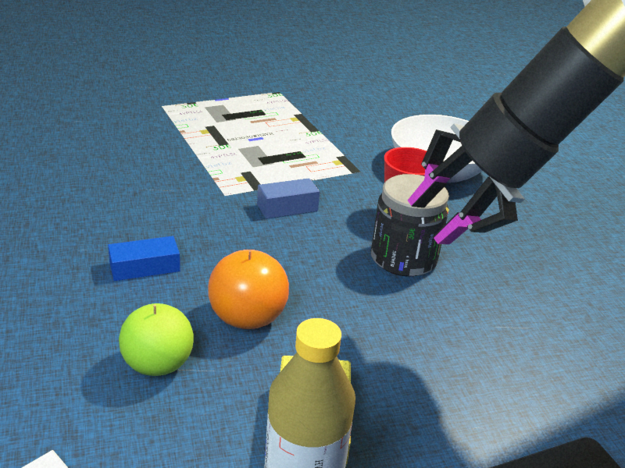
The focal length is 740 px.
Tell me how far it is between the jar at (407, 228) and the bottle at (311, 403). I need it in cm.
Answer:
37.3
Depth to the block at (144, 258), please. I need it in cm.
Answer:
83.0
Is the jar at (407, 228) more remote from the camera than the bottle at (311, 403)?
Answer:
yes
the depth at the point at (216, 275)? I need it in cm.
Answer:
75.3
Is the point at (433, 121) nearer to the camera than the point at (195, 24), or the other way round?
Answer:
point at (433, 121)
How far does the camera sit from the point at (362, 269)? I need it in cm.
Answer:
88.8
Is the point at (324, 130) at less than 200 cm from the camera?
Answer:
yes
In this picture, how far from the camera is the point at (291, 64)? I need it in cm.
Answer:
141.4
